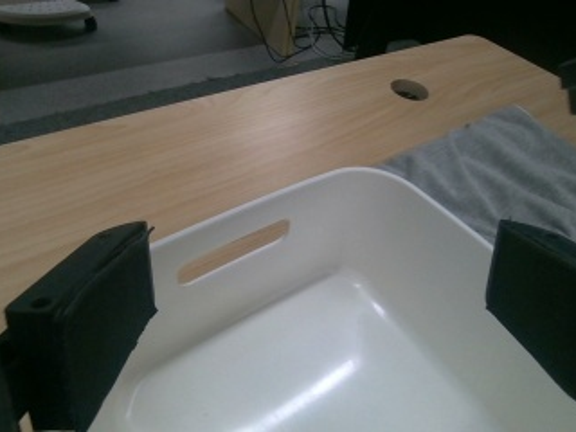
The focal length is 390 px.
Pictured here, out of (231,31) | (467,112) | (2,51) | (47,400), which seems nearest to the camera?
(47,400)

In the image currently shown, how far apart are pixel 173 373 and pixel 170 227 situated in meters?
0.11

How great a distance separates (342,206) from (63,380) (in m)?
0.20

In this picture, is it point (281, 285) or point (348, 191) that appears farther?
point (281, 285)

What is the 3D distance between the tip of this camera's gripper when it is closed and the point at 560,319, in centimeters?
6.1

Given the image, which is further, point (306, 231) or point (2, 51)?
point (2, 51)

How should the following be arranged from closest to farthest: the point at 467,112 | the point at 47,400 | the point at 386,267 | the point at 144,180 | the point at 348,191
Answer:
the point at 47,400
the point at 348,191
the point at 386,267
the point at 144,180
the point at 467,112

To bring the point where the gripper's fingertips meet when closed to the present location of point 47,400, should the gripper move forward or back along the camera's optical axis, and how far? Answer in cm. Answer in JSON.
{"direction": "back", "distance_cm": 5.3}

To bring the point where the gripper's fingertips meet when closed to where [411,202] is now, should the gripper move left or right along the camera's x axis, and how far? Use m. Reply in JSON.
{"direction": "right", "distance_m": 0.064}

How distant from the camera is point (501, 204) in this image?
1.032 feet

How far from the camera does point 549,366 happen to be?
77 mm

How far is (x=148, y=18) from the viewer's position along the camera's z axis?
182.5 cm

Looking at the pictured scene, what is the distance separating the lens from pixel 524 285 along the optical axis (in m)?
0.08

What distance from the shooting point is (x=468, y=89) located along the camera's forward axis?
516 millimetres

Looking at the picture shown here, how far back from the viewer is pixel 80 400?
0.208 feet

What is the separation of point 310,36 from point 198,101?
1.69m

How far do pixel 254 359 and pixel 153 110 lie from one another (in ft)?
0.91

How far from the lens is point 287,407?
226mm

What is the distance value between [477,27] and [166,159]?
1.25 metres

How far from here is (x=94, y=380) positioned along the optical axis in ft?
0.22

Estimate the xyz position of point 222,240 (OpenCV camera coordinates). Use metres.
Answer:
(-0.034, 0.012, 0.200)

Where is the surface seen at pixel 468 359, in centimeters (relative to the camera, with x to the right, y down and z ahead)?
(10.8, 8.6, 23.5)

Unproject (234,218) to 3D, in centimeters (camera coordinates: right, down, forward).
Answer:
(-2.7, 0.1, 19.6)

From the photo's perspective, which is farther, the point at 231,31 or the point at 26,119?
the point at 231,31

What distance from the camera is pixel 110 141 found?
14.08 inches

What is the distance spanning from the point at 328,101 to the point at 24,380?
0.43m

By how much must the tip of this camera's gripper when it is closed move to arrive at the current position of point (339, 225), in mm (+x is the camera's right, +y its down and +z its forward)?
(27, -1, 142)
